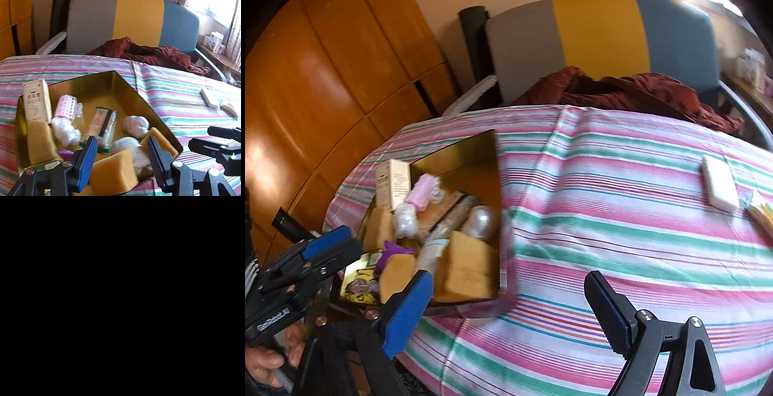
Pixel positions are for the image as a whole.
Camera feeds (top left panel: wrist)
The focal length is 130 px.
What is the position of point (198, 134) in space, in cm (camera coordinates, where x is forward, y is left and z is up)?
(29.0, -20.7, -9.5)

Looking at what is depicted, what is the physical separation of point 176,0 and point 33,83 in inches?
50.41

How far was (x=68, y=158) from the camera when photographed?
0.182 meters

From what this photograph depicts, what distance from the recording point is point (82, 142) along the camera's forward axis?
0.227m

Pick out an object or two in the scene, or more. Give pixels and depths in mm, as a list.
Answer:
- white bar [210,98]: 404 mm
- pink hair roller [65,104]: 272 mm
- cream box [35,102]: 220 mm
- gold metal tray [133,93]: 306 mm
- maroon garment [145,52]: 644 mm
- snack bar [103,123]: 260 mm

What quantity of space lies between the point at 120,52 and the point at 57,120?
0.487 metres

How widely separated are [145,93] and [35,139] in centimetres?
32.7

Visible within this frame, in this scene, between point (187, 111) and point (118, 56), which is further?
point (118, 56)

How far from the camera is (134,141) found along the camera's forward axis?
0.685ft

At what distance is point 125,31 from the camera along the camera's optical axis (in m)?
0.906

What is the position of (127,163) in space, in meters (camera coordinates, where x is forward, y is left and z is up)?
(0.155, -0.009, -0.085)

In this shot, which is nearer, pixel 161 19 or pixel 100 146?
pixel 100 146

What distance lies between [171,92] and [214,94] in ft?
0.827

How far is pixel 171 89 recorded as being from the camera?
16.68 inches

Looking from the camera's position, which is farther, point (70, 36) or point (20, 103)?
point (70, 36)

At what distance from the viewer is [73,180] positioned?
63mm

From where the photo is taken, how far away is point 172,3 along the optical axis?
31.63 inches

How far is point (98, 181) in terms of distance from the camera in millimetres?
152
